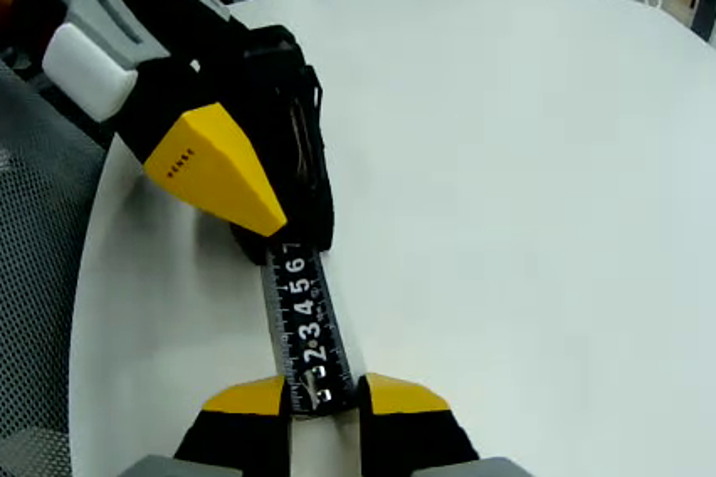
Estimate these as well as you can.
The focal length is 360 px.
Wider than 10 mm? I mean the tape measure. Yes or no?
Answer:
Yes.
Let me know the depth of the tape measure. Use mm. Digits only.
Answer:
119
